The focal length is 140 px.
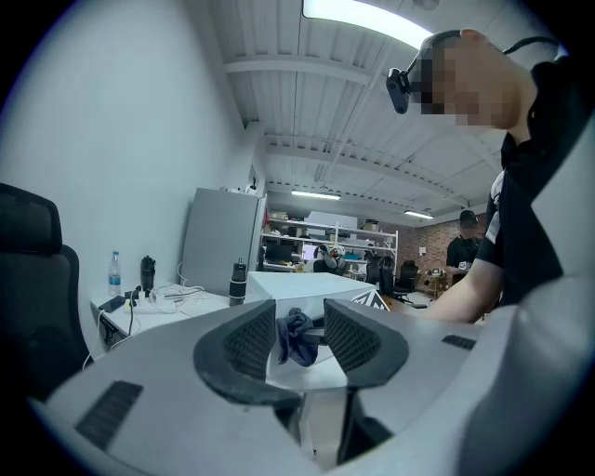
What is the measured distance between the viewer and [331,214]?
4.356m

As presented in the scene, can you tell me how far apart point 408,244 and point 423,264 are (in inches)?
39.35

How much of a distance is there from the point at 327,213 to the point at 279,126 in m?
2.937

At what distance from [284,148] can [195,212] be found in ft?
6.618

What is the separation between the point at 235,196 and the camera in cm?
98.1

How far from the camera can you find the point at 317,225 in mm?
3727

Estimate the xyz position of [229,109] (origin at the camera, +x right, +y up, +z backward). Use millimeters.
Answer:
(-761, 1368, -1153)

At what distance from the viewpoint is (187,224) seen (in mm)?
982

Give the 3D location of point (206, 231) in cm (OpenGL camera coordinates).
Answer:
(-65.9, 1.7, -91.0)

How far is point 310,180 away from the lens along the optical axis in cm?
351.0

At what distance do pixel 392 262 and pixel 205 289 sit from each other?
6.053ft

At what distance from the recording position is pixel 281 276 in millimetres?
557

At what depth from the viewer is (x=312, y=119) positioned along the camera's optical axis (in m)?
1.669

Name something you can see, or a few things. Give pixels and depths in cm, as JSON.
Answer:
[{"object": "cloth", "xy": [295, 337], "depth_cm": 28.5}]

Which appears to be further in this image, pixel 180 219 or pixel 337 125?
pixel 337 125

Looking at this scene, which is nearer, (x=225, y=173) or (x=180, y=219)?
(x=180, y=219)

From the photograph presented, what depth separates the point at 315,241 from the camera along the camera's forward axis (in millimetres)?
3509

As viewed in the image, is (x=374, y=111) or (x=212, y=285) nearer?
(x=212, y=285)
